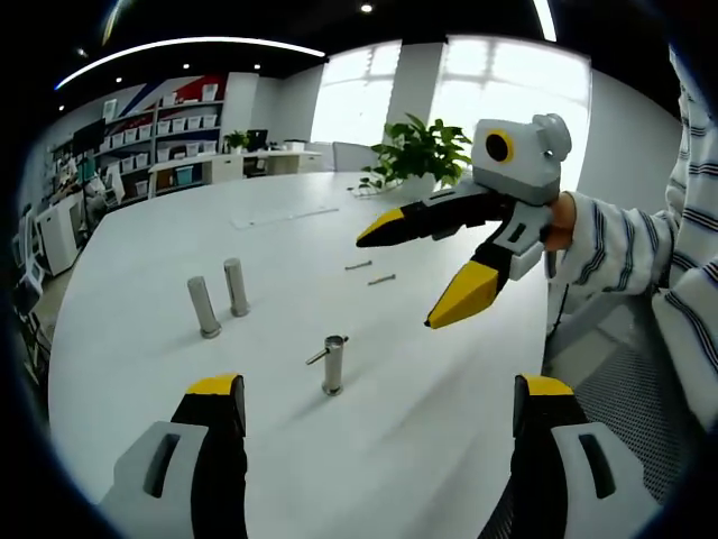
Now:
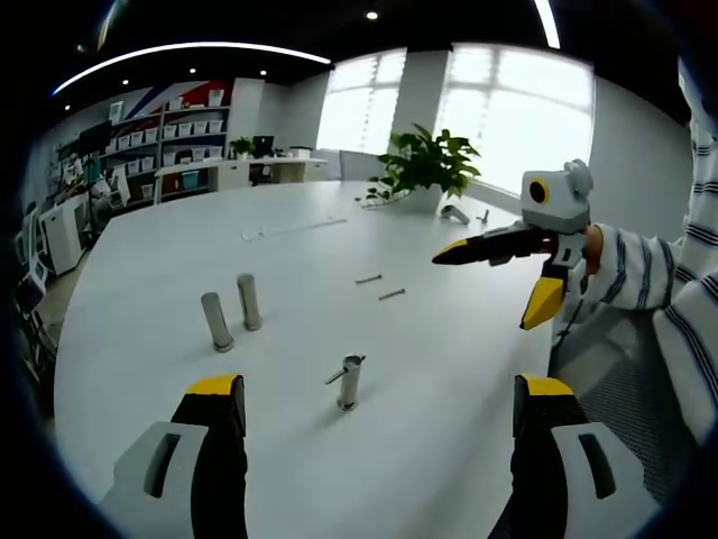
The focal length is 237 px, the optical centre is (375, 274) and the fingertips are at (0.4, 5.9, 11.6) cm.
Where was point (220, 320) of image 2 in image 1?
[207, 306]
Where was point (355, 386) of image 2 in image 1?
[339, 369]
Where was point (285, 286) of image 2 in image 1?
[273, 273]
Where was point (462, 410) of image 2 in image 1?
[452, 395]
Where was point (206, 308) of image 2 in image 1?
[193, 294]
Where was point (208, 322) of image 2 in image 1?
[195, 309]
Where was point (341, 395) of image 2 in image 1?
[326, 380]
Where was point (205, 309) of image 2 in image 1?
[192, 295]
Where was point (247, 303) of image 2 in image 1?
[234, 289]
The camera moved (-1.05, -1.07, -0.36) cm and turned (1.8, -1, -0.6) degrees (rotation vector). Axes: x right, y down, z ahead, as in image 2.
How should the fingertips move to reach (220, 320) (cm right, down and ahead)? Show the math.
Match in image 1: (207, 306)
Lens distortion: too large to triangulate
Depth by eye ≈ 19.6 cm
Right of the camera ≈ -15.4 cm
Down from the camera ≈ 4.5 cm
From the fingertips = (right, down, depth) - fingertips = (-15.4, 4.5, 19.6) - (0.4, 5.9, 11.6) = (-15.8, -1.4, 8.0) cm
Between the fingers? no
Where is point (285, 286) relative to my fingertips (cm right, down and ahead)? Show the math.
Match in image 1: (273, 273)
Lens distortion: small
Without the rotation = (273, 273) rotated by (-1.8, 1, 0.6) degrees = (278, 279)
Disparity in x = 278 - 285 = -7 px, too small to triangulate
Depth by eye ≈ 33.4 cm
Right of the camera ≈ -13.3 cm
Down from the camera ≈ 1.8 cm
From the fingertips = (right, down, depth) - fingertips = (-13.3, 1.8, 33.4) - (0.4, 5.9, 11.6) = (-13.7, -4.1, 21.8) cm
Between the fingers? no
